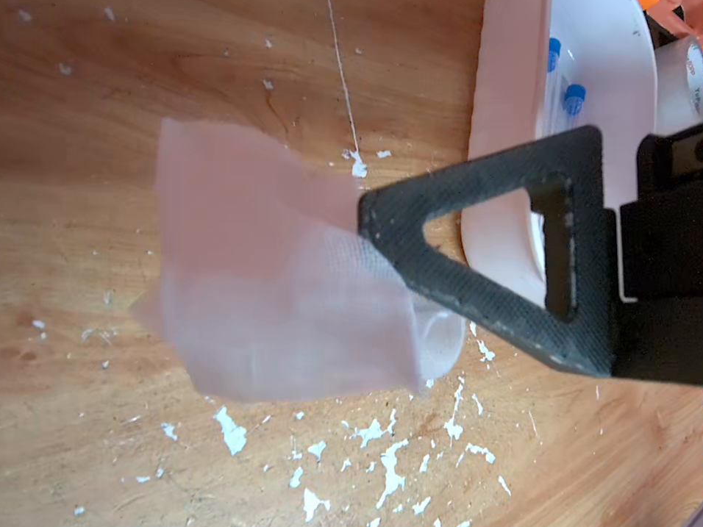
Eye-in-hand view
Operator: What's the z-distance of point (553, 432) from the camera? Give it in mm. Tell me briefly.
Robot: The estimated depth of point (553, 432) from the camera is 361 millimeters.
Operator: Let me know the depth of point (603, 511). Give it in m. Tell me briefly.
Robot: The distance between the lens and point (603, 511) is 0.398 meters.
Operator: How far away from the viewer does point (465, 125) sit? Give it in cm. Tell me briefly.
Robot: The camera is separated from point (465, 125) by 33.1 centimeters.
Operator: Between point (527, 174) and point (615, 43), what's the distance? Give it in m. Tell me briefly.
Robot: A string stretched from point (527, 174) to point (615, 43) would measure 0.363 meters.
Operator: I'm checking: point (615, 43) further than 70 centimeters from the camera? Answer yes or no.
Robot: no
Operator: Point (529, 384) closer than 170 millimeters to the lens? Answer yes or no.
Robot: no
